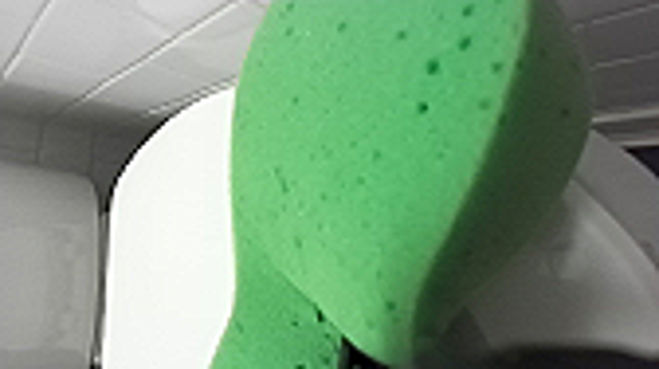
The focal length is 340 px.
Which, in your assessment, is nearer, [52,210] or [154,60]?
[154,60]

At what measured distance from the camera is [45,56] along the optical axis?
12.29 inches

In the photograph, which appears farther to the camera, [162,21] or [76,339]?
[76,339]

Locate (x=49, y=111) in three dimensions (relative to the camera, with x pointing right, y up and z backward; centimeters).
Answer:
(-39.5, 11.0, -49.5)

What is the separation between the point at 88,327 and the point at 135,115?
296 mm

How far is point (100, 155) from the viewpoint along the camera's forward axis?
1.996ft

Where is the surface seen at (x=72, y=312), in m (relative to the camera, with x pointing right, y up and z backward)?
(-0.316, -0.159, -0.434)

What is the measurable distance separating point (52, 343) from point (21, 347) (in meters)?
0.030

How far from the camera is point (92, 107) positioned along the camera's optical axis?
0.469 metres

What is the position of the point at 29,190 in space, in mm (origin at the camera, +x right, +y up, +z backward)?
(-369, -4, -432)

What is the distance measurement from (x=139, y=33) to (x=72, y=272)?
33.6cm

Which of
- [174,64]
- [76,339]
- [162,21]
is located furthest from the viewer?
[76,339]

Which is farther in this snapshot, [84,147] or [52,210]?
[84,147]

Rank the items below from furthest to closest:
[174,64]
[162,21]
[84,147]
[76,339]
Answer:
[84,147] → [76,339] → [174,64] → [162,21]

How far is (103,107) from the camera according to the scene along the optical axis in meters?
0.468

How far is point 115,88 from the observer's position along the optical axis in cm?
38.8

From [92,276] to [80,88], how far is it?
241 millimetres

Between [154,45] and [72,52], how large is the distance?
0.084 meters

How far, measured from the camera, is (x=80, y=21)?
25.3 cm

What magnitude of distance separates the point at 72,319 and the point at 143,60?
1.129 ft

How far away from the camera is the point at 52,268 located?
0.425 m

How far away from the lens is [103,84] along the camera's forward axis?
37.8 cm

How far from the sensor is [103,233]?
0.465 meters
